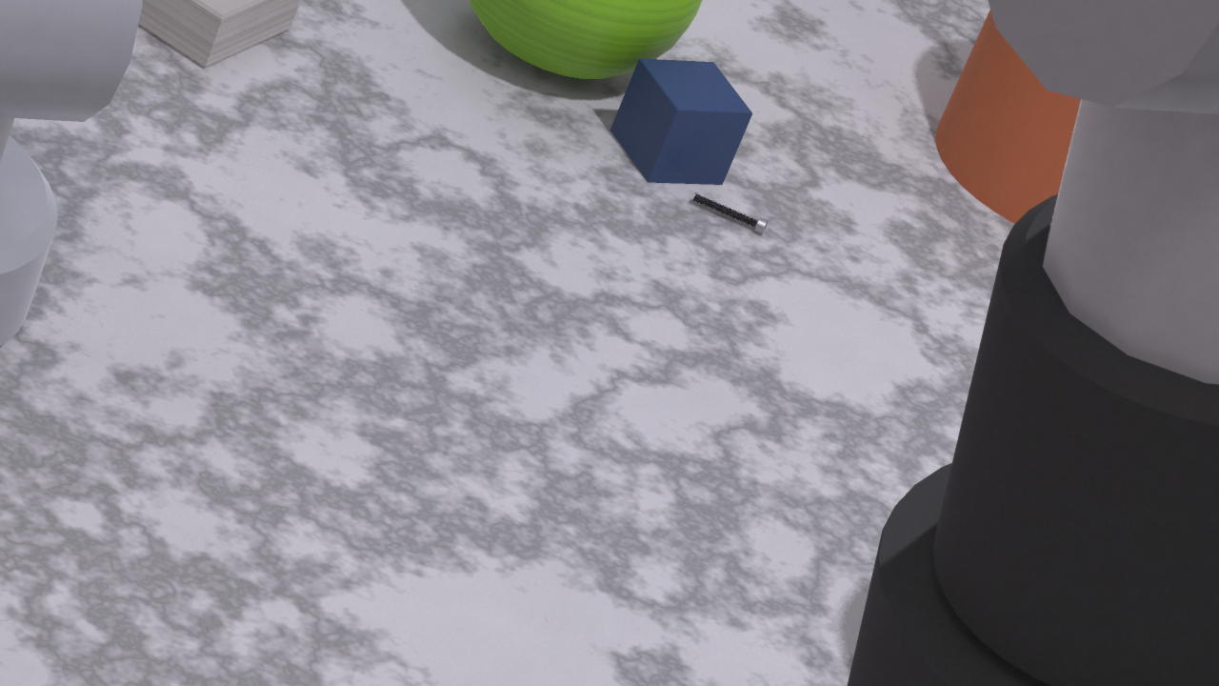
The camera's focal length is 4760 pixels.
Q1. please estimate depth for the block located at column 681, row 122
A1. 4.6 feet

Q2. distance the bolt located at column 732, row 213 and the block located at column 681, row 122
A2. 0.1 feet

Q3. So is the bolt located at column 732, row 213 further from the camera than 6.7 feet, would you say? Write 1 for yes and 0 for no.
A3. 0

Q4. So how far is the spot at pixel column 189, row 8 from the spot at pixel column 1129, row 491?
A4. 2.4 feet

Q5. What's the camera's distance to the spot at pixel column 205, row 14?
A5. 4.5 feet

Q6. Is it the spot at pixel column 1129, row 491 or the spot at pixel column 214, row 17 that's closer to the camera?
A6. the spot at pixel column 1129, row 491

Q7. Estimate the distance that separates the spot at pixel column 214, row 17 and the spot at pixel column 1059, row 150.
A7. 0.9 feet

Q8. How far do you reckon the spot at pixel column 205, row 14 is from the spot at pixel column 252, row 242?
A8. 0.3 feet

